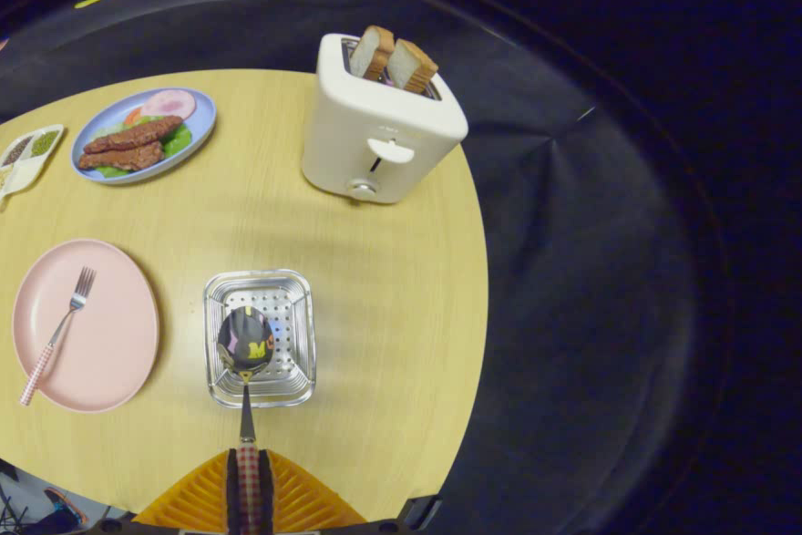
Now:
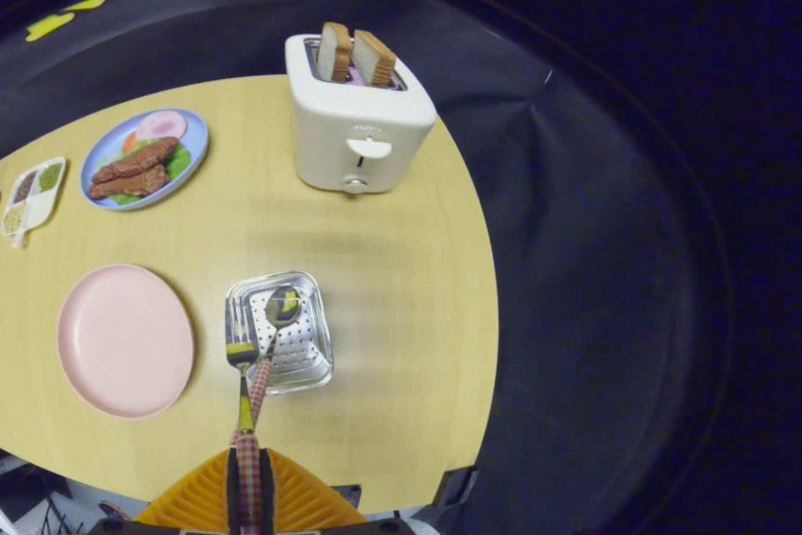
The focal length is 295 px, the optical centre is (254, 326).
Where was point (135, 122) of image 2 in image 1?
[144, 98]
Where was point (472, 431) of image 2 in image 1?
[441, 460]
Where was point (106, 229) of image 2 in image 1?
[86, 201]
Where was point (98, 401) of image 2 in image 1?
[49, 389]
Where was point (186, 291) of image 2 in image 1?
[158, 277]
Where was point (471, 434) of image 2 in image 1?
[440, 462]
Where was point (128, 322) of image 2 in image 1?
[92, 306]
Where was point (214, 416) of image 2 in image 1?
[174, 420]
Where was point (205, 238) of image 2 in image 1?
[190, 224]
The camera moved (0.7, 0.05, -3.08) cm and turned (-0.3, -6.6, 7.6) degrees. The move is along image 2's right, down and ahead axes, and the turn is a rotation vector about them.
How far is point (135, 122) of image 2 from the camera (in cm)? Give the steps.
In image 1: (144, 98)
Lens distortion: too large to triangulate
Depth by eye ≈ 32.3 cm
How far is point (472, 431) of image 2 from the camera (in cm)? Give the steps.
In image 1: (441, 460)
Lens distortion: too large to triangulate
Depth by eye ≈ 28.1 cm
